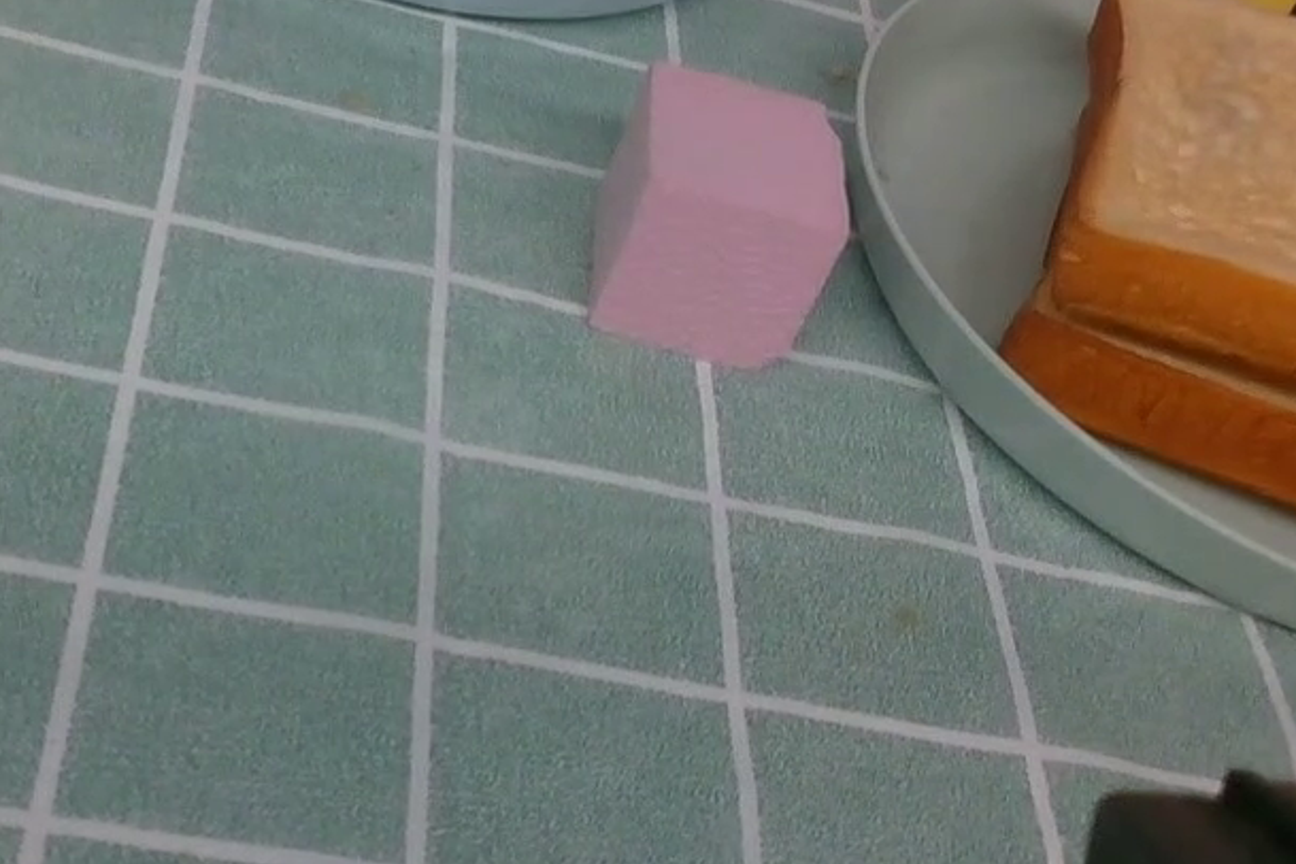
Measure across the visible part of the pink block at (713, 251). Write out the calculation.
Real size: about 4.6 cm
Endpoints: (685, 352), (760, 88)
Size in the image = sqrt((760 - 685)^2 + (352 - 88)^2) = 274 px
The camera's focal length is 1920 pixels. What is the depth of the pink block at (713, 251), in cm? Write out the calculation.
Distance = focal length * real size / size in the image = 1920 * 4.6 / 274 = 32.2 cm
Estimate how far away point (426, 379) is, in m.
0.31
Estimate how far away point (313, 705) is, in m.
0.26
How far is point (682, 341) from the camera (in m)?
0.33
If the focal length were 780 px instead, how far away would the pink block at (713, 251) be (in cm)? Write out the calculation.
Distance = focal length * real size / size in the image = 780 * 4.6 / 274 = 13.1 cm
